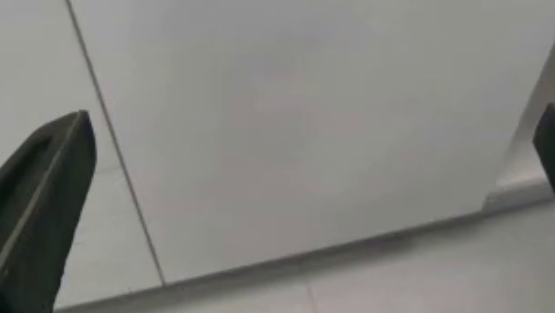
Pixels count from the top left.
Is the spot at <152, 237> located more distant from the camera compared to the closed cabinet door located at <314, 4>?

Yes.

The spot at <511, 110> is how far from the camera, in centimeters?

Roughly 61.6 cm from the viewpoint.

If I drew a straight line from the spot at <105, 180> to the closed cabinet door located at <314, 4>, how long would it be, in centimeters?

~23.9 cm

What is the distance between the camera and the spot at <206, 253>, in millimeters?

Close to 677 mm.

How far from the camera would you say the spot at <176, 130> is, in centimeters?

Close to 51.2 cm.

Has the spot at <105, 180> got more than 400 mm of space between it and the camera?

Yes.

